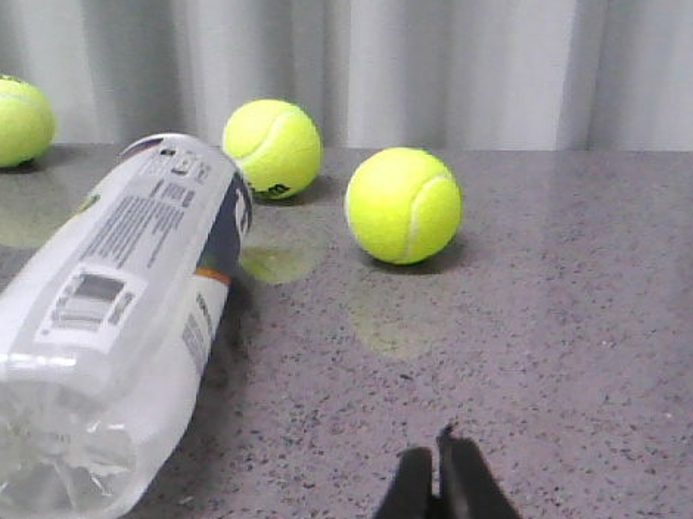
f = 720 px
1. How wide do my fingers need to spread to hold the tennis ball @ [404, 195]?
I'd estimate 66 mm.
